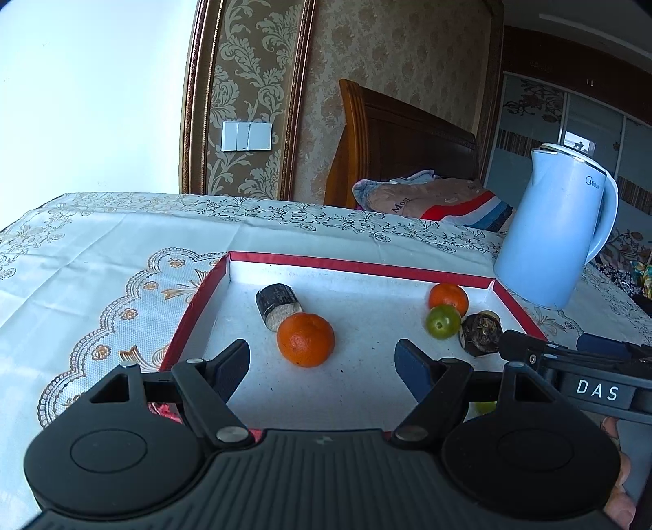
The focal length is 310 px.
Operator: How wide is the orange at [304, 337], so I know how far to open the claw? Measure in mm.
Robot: Probably around 43 millimeters.
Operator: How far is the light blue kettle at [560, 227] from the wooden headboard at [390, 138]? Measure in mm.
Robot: Around 1092 millimeters, point to point.
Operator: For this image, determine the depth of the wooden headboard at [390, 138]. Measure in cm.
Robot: Estimated at 128 centimeters.
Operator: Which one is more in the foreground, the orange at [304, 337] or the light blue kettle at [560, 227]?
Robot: It's the orange.
